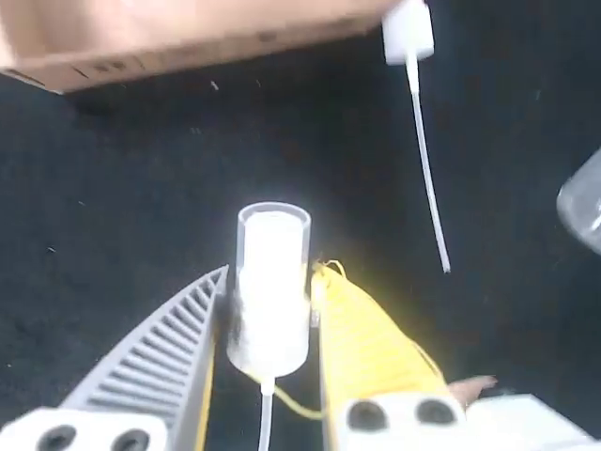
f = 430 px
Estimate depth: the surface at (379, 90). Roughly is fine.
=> Close to 23 cm.
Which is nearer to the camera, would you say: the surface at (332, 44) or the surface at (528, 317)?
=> The surface at (332, 44) is the nearer one.
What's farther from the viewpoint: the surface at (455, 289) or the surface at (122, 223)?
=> The surface at (455, 289) is the more distant one.
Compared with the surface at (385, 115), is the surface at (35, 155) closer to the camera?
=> yes
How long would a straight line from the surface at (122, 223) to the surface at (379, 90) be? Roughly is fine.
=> Roughly 15 cm.
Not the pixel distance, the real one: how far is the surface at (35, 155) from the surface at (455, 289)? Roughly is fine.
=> Roughly 24 cm.
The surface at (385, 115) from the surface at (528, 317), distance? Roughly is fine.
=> About 15 cm apart.
